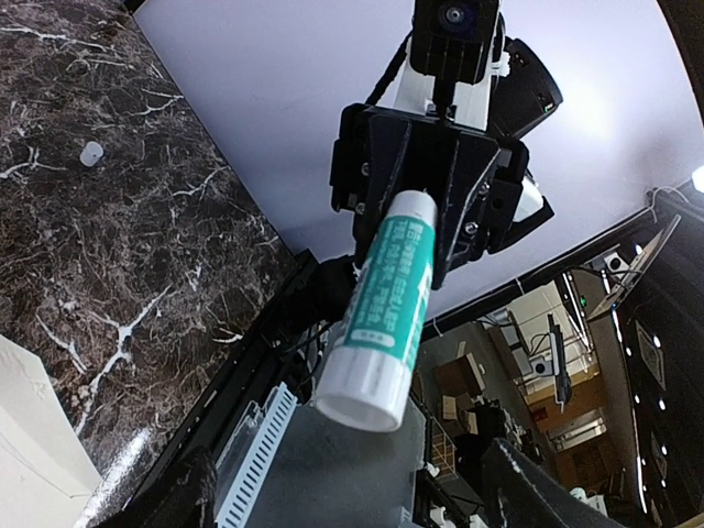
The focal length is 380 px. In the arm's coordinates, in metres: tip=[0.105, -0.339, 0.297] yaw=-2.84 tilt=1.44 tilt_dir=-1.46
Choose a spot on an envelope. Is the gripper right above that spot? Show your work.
Envelope: at (50, 477)
Where the gripper would land: (50, 502)
Gap right in the picture ~ -0.007 m
Gap up in the picture ~ 0.019 m
Picture right, in the arm's axes = (cos(yaw), sin(yaw)) = (cos(-2.84), sin(-2.84)) = (-0.955, -0.297)
Picture up, in the arm's axes = (-sin(yaw), cos(yaw)) = (0.297, -0.955)
Move = gap right * picture right + gap up * picture up = -0.007 * (-0.955, -0.297) + 0.019 * (0.297, -0.955) = (0.012, -0.016) m
New position = tip + move = (0.105, -0.339) + (0.012, -0.016) = (0.117, -0.355) m
Length of the move = sqrt(0.012**2 + (-0.016)**2) = 0.02000 m
Lined up (within 0.02 m)? 0.02000 >= 0.02, so no
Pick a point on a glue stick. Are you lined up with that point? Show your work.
Glue stick: at (365, 380)
Where the gripper would land: (50, 502)
Gap right in the picture ~ -0.017 m (measured parallel to the ground, though from here the point appears right of the landing spot)
Gap up in the picture ~ 0.014 m
Picture right, in the arm's axes = (cos(yaw), sin(yaw)) = (cos(-2.84), sin(-2.84)) = (-0.955, -0.297)
Picture up, in the arm's axes = (-sin(yaw), cos(yaw)) = (0.297, -0.955)
Move = gap right * picture right + gap up * picture up = -0.017 * (-0.955, -0.297) + 0.014 * (0.297, -0.955) = (0.020, -0.008) m
New position = tip + move = (0.105, -0.339) + (0.020, -0.008) = (0.125, -0.347) m
Length of the move = sqrt(0.020**2 + (-0.008)**2) = 0.022 m
Lined up (within 0.02 m)? 0.022 >= 0.02, so no
